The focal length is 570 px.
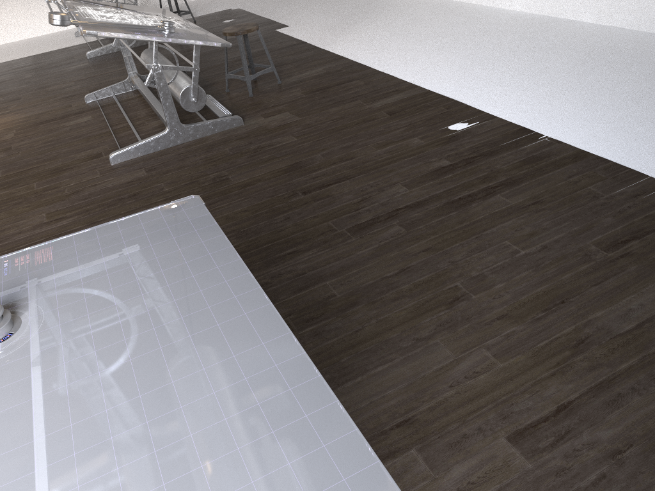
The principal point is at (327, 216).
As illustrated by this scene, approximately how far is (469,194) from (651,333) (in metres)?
1.15

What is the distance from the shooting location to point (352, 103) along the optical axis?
426cm

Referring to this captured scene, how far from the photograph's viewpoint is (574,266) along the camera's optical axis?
2.29 metres

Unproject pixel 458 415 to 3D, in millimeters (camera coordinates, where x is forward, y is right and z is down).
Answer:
(1757, 406, 621)

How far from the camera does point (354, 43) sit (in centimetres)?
576

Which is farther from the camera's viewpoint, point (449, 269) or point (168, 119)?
point (168, 119)

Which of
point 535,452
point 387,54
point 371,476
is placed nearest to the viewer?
point 371,476

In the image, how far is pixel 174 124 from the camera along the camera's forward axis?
157 inches

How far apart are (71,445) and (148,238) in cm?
61

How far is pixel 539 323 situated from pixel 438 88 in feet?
8.59

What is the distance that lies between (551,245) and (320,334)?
1076mm

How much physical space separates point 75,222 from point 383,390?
2193 mm

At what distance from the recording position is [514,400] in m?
1.78

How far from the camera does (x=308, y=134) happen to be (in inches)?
152

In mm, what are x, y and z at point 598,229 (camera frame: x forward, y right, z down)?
(2475, 1184, 61)

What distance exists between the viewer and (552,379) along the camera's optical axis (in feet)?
5.98

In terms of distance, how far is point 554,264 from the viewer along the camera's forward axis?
2.31m

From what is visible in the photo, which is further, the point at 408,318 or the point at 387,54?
the point at 387,54

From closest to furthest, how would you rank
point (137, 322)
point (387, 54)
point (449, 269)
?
point (137, 322)
point (449, 269)
point (387, 54)

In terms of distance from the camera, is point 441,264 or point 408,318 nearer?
point 408,318

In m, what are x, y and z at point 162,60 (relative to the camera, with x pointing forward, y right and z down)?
(4.77, -1.39, -1.31)

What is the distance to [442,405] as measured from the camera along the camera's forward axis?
180cm

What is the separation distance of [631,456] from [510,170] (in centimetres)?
174
